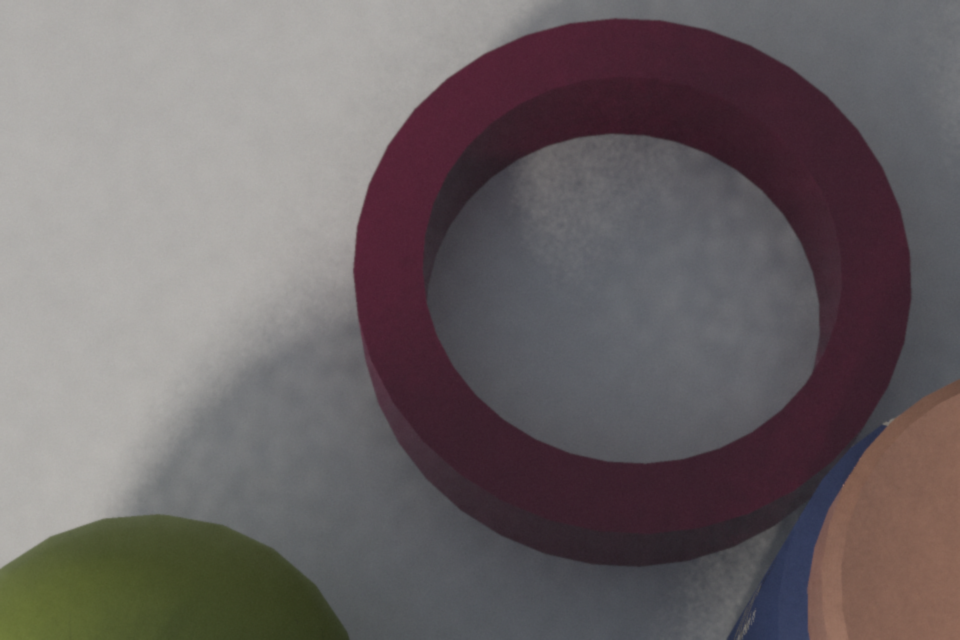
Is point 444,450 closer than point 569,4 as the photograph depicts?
Yes

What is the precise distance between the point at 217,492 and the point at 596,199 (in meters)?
0.094

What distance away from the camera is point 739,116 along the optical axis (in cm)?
35.5

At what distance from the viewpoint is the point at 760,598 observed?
0.271 meters

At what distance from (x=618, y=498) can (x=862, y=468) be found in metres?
0.095

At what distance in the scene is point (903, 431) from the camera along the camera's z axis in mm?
234

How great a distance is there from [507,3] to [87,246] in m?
0.099

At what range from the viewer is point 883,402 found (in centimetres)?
35.6

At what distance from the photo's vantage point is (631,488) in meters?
0.325

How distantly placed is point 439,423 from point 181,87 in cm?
9.9

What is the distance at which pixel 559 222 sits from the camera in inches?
14.56

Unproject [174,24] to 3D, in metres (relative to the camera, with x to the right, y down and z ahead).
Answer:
(-0.063, -0.061, 0.386)

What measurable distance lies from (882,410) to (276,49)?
14.1cm

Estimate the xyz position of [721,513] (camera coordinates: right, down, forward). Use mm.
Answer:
(42, 33, 324)

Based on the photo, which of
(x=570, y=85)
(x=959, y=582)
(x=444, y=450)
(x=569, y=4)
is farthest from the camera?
(x=569, y=4)

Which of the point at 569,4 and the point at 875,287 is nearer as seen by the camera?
the point at 875,287

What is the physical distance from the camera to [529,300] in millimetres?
364

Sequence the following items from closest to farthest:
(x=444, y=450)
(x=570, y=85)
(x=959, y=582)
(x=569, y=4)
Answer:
(x=959, y=582), (x=444, y=450), (x=570, y=85), (x=569, y=4)

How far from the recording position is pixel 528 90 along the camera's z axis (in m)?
0.353

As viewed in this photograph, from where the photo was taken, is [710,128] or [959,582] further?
[710,128]

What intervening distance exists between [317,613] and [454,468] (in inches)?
1.72

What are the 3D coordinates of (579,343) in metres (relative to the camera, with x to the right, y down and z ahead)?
(0.019, 0.005, 0.361)

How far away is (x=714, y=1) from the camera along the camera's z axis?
388 mm
